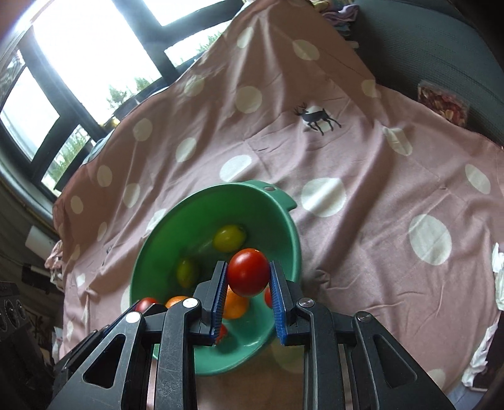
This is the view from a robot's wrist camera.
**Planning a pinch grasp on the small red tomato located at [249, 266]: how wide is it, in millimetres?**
I'd put it at 26 mm.

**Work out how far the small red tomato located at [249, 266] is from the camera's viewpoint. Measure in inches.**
Its depth is about 4.3 in.

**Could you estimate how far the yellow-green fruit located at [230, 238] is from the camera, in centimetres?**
It's roughly 24.1 cm from the lens.

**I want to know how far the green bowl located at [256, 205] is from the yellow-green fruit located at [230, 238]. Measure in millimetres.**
It comes to 57 mm.

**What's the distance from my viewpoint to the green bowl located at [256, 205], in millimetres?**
About 215 mm.

